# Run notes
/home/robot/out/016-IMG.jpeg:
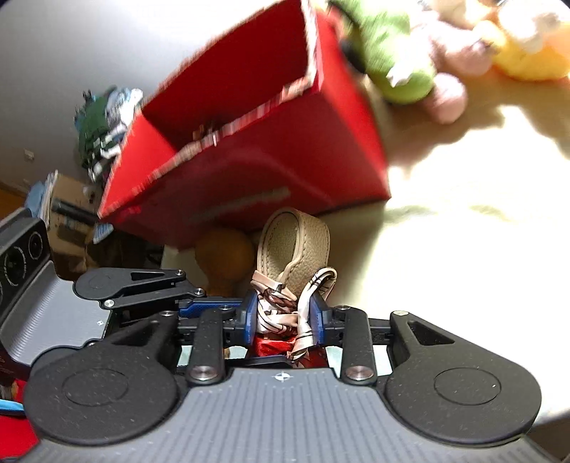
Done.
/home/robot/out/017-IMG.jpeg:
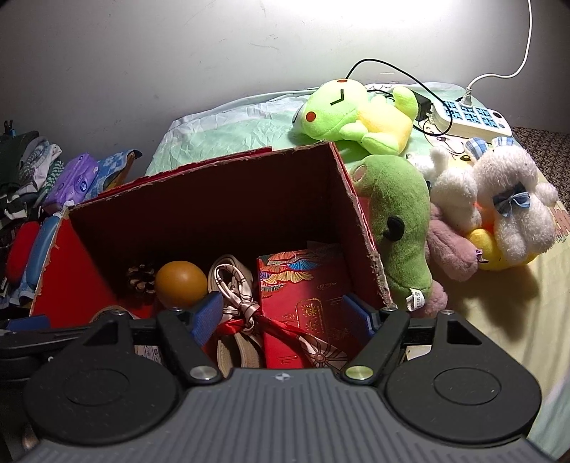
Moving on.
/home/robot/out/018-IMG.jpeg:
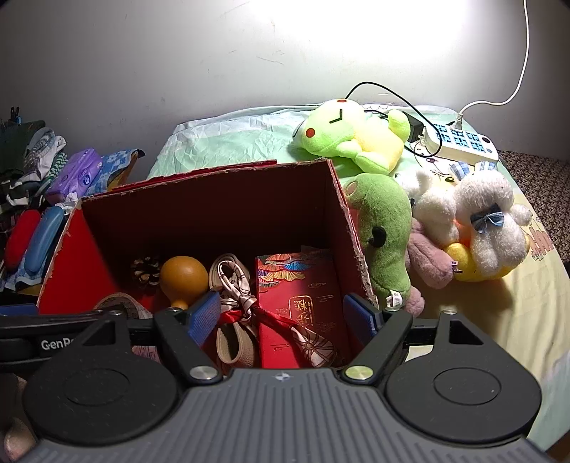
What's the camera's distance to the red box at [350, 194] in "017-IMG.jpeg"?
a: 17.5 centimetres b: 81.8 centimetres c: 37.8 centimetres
a
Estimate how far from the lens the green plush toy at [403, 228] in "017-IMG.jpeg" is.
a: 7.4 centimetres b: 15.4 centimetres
b
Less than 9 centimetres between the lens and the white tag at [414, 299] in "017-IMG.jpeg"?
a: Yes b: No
b
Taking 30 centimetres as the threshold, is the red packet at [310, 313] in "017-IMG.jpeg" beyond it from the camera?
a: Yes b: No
b
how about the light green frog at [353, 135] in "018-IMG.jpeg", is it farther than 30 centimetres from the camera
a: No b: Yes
b
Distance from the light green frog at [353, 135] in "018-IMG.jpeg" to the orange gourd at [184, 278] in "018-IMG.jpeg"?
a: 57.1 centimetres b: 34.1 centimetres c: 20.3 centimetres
b
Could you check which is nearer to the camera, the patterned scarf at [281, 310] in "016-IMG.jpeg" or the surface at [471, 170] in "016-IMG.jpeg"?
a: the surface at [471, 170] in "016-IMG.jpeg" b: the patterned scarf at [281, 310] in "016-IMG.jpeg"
b
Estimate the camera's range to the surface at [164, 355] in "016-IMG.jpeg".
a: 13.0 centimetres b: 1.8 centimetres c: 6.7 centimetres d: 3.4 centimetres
c
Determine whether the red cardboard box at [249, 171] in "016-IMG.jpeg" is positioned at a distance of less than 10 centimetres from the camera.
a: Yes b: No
b
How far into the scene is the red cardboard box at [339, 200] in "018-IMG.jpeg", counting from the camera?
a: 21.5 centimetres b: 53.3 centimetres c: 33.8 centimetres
a
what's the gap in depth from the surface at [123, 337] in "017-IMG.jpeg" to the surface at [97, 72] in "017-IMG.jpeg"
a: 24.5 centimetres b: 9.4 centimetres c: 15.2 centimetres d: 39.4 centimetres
d
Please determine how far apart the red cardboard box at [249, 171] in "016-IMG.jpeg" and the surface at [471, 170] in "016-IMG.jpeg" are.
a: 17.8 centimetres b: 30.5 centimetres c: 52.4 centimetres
a
